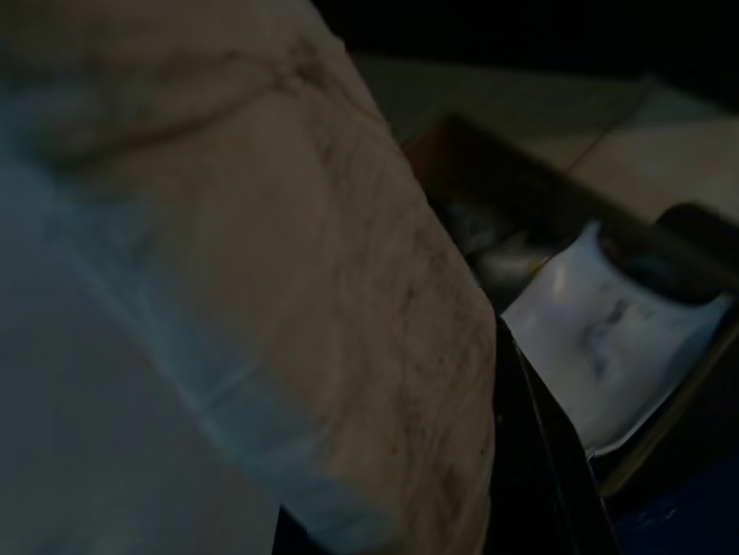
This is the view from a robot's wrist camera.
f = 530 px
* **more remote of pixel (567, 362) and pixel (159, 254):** Pixel (567, 362)
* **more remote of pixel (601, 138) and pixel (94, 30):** Pixel (601, 138)
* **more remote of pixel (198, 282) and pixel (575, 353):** Pixel (575, 353)
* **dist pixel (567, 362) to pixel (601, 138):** 485 millimetres
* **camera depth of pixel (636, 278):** 640 millimetres
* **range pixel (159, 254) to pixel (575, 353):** 619 millimetres
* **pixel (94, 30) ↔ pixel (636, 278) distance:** 687 millimetres
